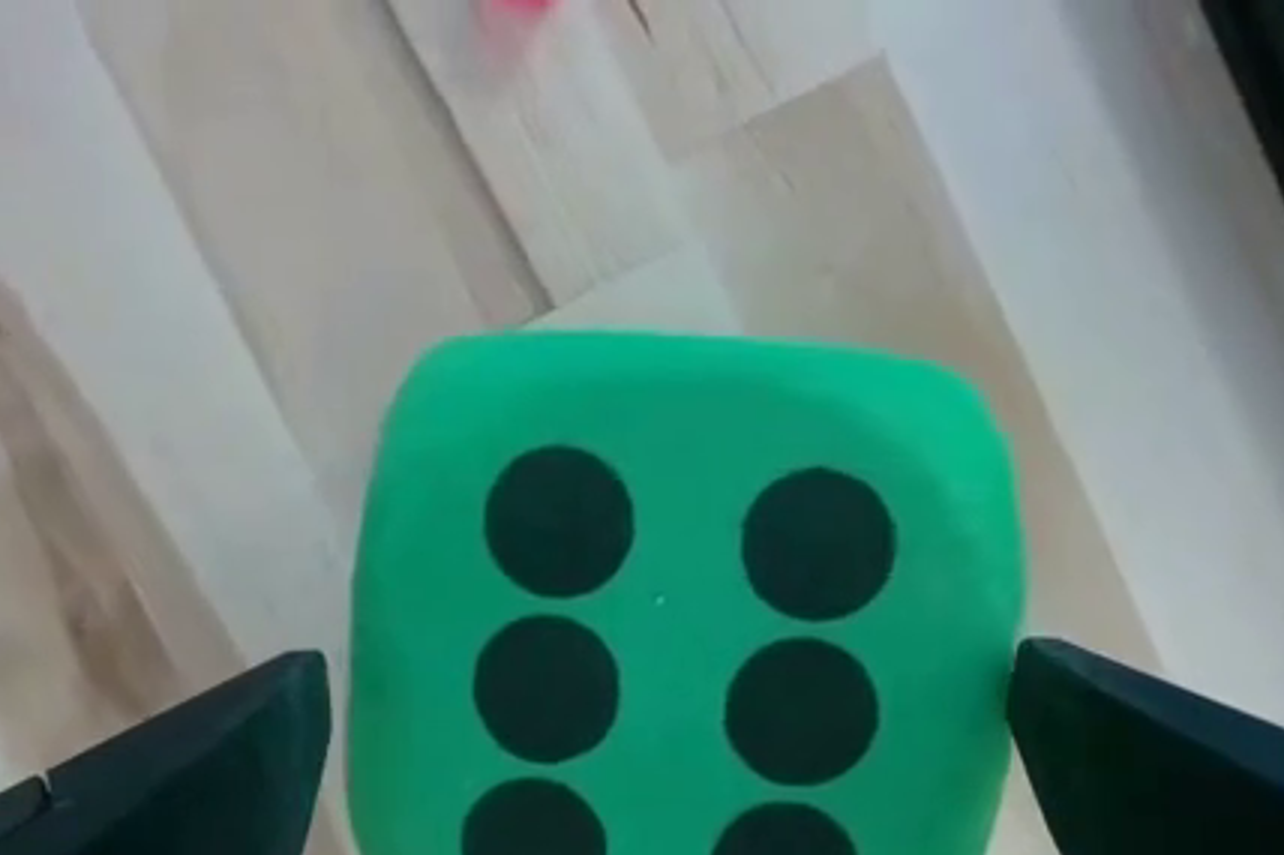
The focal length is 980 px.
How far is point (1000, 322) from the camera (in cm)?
18.0
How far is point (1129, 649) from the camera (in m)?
0.184
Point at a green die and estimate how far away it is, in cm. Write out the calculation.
Location: (688, 580)
Endpoints: (355, 654), (1002, 683)
Span in pixels = √((1002 - 355)² + (683 - 654)²) = 648 px
True span ≈ 7.1 cm
Distance from the camera = focal length · true span / span in pixels = 980 · 7.1 / 648 = 10.7 cm
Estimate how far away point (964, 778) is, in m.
0.106
